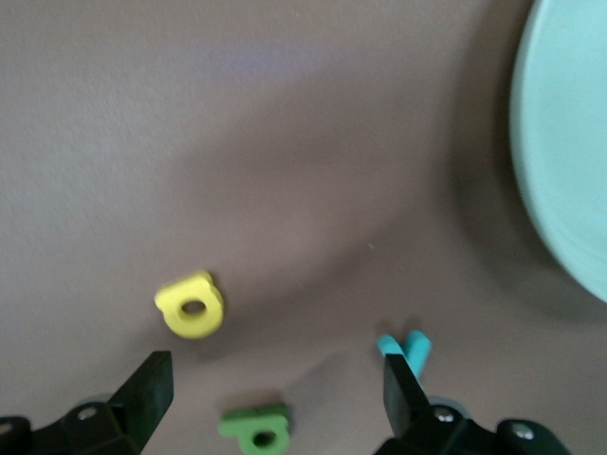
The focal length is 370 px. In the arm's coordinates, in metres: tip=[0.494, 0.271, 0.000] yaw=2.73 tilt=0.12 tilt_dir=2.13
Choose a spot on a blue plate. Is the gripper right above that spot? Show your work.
Blue plate: pixel (560, 85)
Where the gripper would land: (280, 351)
Offset right in the image ≈ 0.123 m
Offset up in the image ≈ 0.119 m
Image right, in the arm's axes = (cos(yaw), sin(yaw)) = (cos(2.73), sin(2.73)) = (-0.916, 0.400)
Image up, in the arm's axes = (-sin(yaw), cos(yaw)) = (-0.400, -0.916)
Move = offset right × image right + offset up × image up = 0.123 × (-0.916, 0.400) + 0.119 × (-0.400, -0.916) = (-0.160, -0.060) m
Target = tip + move = (0.494, 0.271) + (-0.160, -0.060) = (0.334, 0.211) m
Length of the move = √((-0.160)² + (-0.060)²) = 0.171 m
Lined up (within 0.02 m)? 0.171 ≥ 0.02, so no
